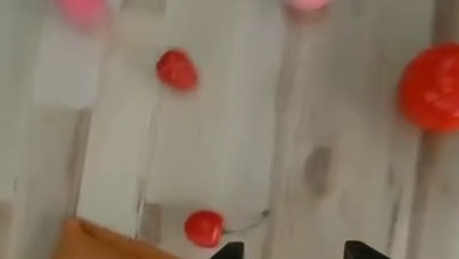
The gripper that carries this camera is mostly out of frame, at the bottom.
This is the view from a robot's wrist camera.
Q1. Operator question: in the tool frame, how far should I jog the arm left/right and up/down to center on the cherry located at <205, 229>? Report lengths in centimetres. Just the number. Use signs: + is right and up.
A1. [-4.4, -6.3]

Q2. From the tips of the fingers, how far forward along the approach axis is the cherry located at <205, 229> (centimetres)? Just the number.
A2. 14.2

